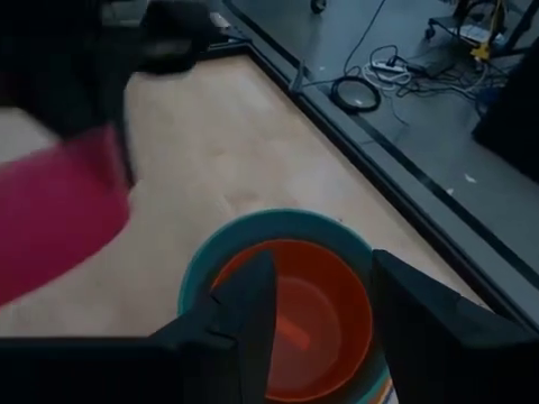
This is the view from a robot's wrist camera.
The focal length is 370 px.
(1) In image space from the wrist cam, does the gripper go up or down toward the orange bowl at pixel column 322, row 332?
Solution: Down.
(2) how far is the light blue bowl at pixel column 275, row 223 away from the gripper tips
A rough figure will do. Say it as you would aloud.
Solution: One hundred eighty-eight millimetres.
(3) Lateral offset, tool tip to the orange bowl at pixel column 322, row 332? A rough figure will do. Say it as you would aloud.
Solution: Right: eighteen millimetres.
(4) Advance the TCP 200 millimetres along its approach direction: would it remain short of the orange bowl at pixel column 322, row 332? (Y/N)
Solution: N.
